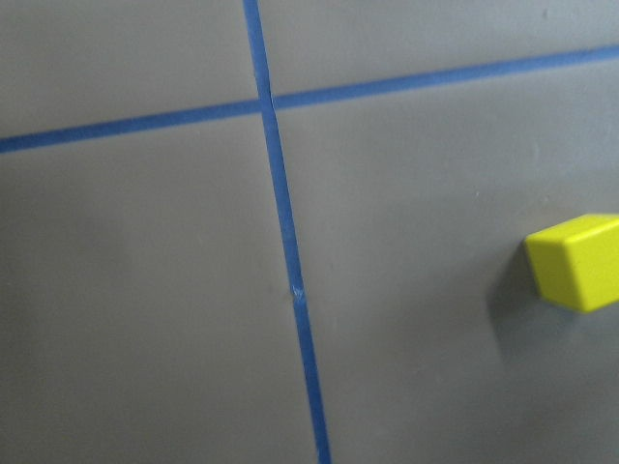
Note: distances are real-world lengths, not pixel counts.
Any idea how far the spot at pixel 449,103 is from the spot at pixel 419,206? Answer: around 3.5 inches
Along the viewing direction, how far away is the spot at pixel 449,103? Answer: around 14.7 inches
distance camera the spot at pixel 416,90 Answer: around 14.6 inches
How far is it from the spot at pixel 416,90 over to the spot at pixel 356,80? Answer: around 2.0 inches
